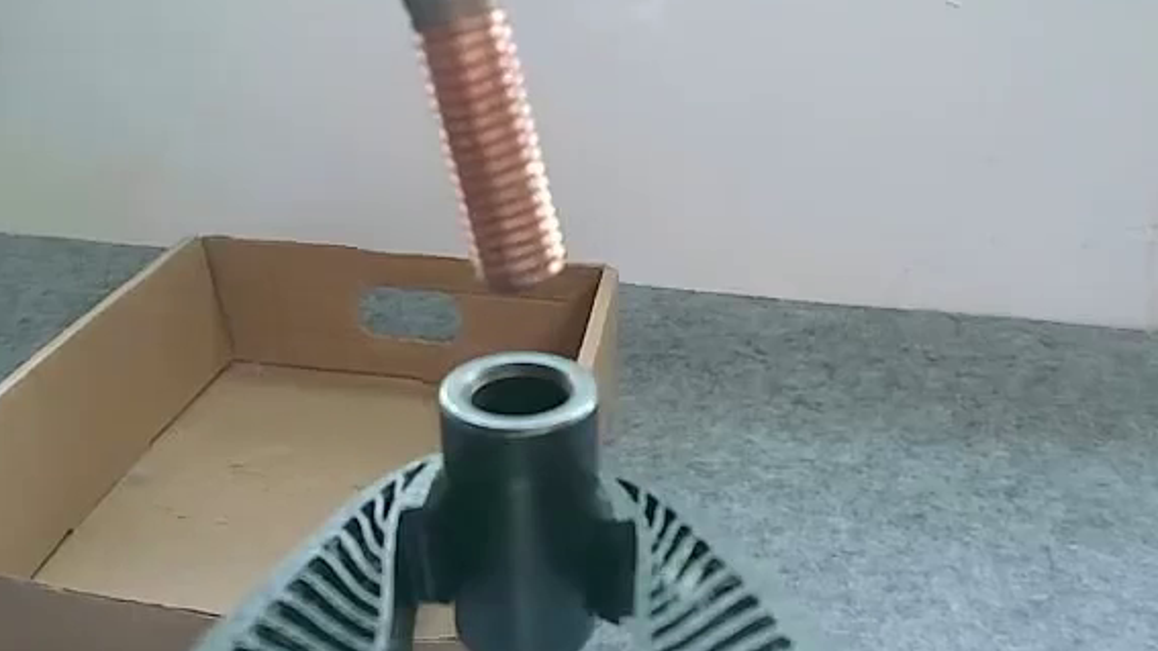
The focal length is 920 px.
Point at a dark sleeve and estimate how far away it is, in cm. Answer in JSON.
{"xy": [515, 501], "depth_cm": 10.9}
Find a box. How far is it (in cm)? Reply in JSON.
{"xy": [295, 437], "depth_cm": 37.3}
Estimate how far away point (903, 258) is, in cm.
45.8
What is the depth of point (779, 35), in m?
0.413
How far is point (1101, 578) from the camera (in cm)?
32.2
